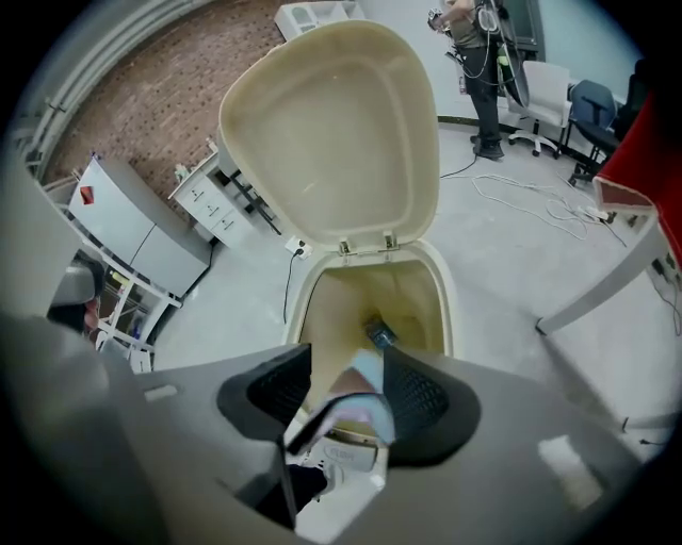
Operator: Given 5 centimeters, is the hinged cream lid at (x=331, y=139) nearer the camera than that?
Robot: No
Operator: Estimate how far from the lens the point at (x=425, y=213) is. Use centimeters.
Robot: I'd say 16.5 centimeters.
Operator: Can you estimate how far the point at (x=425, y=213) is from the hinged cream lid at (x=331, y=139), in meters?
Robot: My estimate is 0.124 meters.
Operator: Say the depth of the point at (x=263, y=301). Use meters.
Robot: The point at (x=263, y=301) sits about 0.830 meters away.
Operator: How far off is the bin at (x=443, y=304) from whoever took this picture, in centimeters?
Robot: Estimated at 16.3 centimeters.
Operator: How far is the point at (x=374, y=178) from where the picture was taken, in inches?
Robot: About 5.8 inches.
